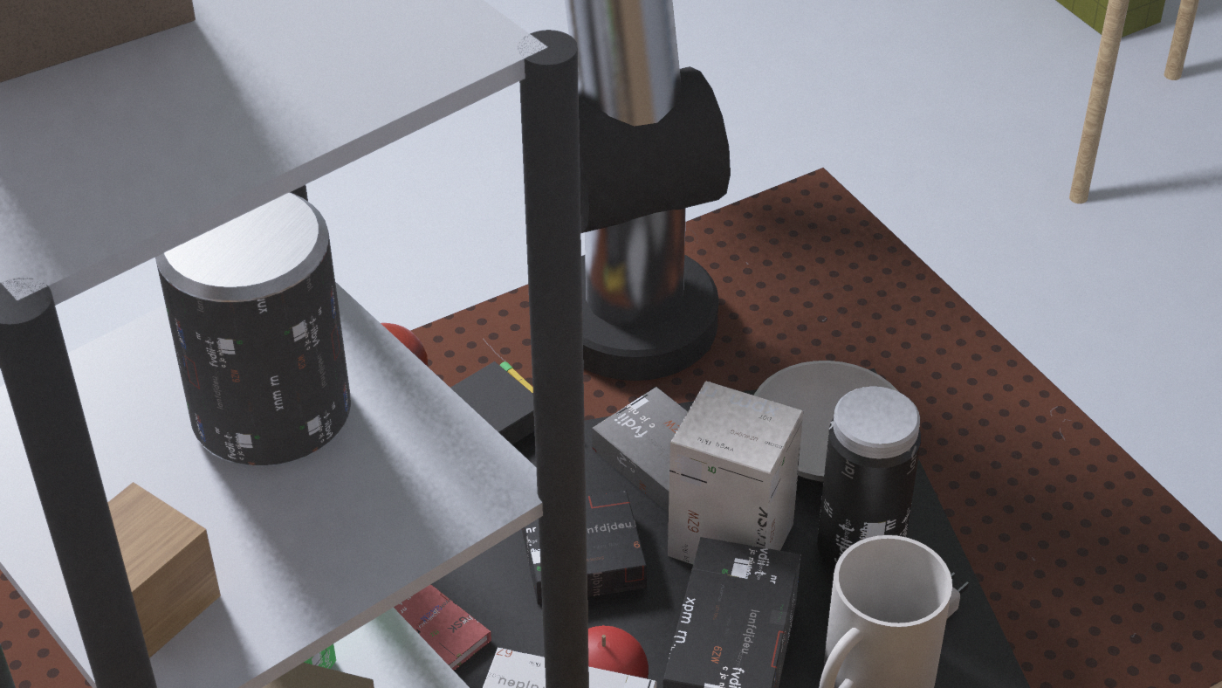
Range to the box at pixel 733,471? In feet, please. Answer in JSON.
Answer:
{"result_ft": 4.6}
Which has more distance from the camera: the jar at pixel 868,470 or the can at pixel 259,334? Answer in JSON.
Answer:
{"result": "jar"}
In terms of distance from the camera, does point 887,584 exceed point 441,130? Answer in JSON.
Answer:
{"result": false}
What's the distance to point 405,93 from the camera position? In feet, please. Answer in JSON.
Answer:
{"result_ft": 2.3}
In terms of depth, which comes first from the camera: point 1085,503 or point 1043,181? Answer in JSON.
Answer:
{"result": "point 1085,503"}
Between point 753,384 and point 53,463, which is nearer the lens? Answer in JSON.
Answer:
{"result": "point 53,463"}
